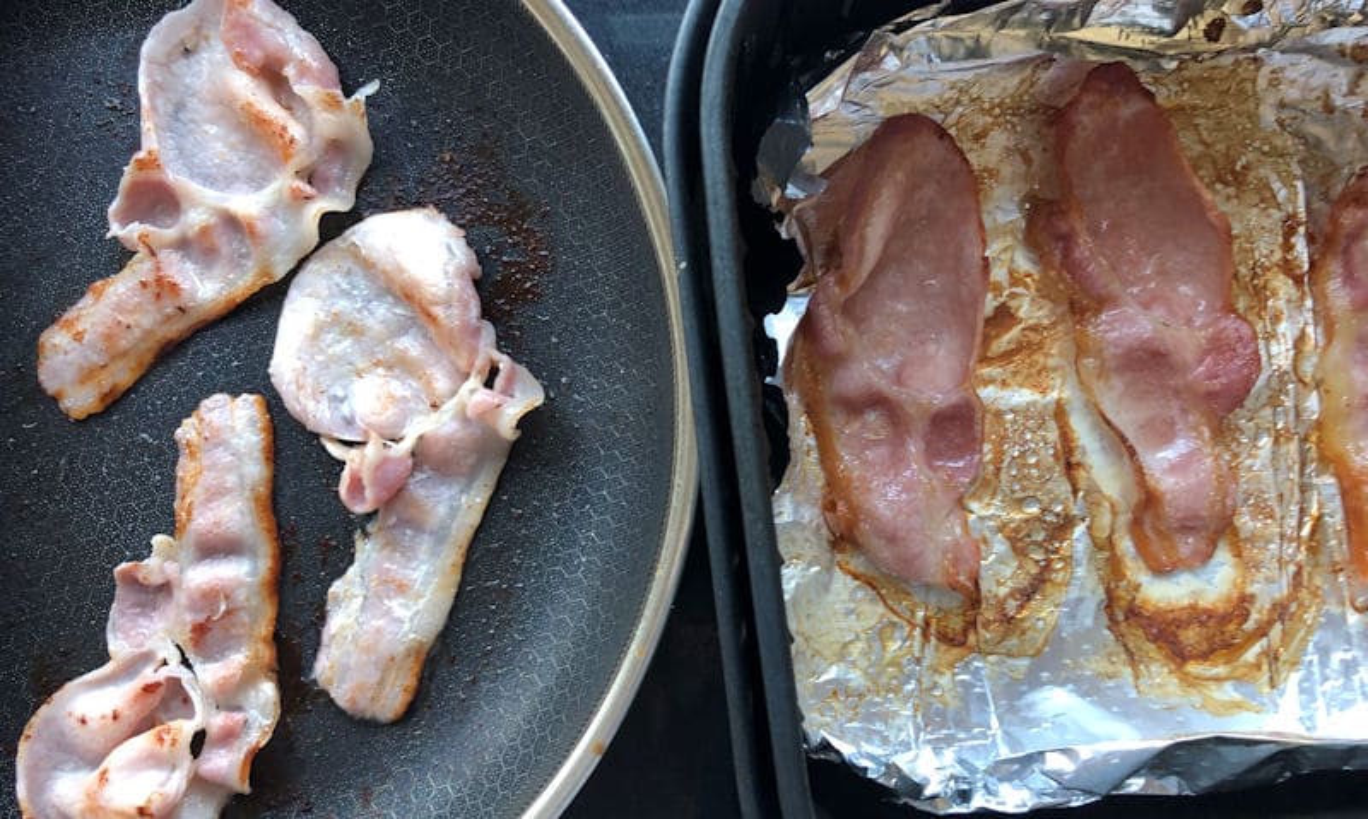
[request] Test: the pink bacon meat near (404,430) width greater than 4 centimetres?
[reply] Yes
[request] Estimate the physical length of the pink bacon meat near (404,430) from the picture. (Unit: cm) Leave out the unit.
[reply] 13.0
[request] Estimate the distance from the camera to the pink bacon meat near (404,430). (Unit: cm) Leave out the unit.
[reply] 37.6
